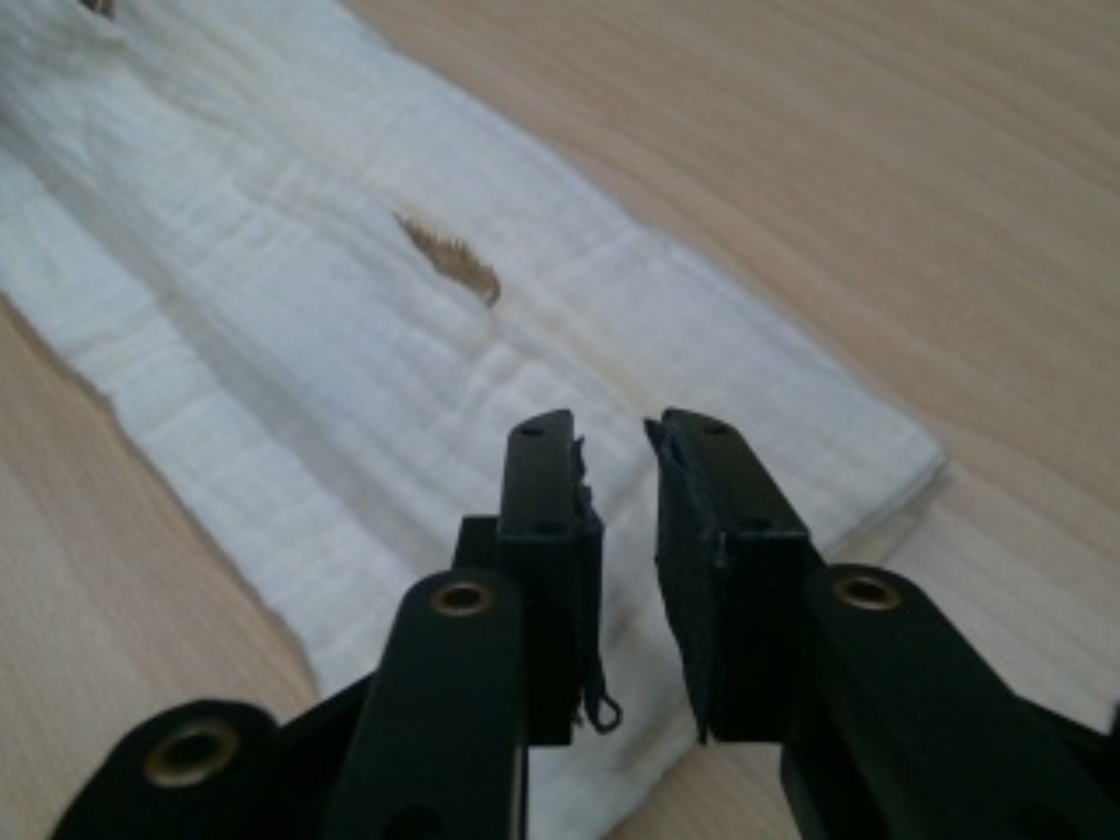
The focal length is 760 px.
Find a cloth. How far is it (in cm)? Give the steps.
Position in the image: (246, 278)
Edge pixels: (222, 541), (524, 138)
Size in the image = √((524 − 222)² + (541 − 138)²) = 504 px
Real size ≈ 12.9 cm
Distance from the camera = focal length × real size / size in the image = 760 × 12.9 / 504 = 19.5 cm
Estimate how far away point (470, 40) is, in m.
0.243
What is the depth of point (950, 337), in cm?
17.9
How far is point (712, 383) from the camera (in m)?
0.169
